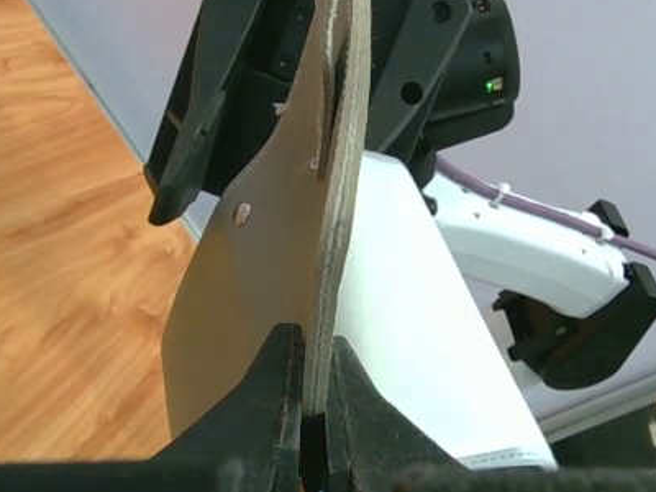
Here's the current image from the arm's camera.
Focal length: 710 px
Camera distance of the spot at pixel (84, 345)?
The distance from the camera to the spot at pixel (84, 345) is 0.656 m.
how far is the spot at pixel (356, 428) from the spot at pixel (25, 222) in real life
Measured in 3D, the distance from the spot at pixel (25, 222) to the spot at pixel (356, 428) is 0.649 m.
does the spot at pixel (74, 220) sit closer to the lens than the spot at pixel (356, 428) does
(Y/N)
N
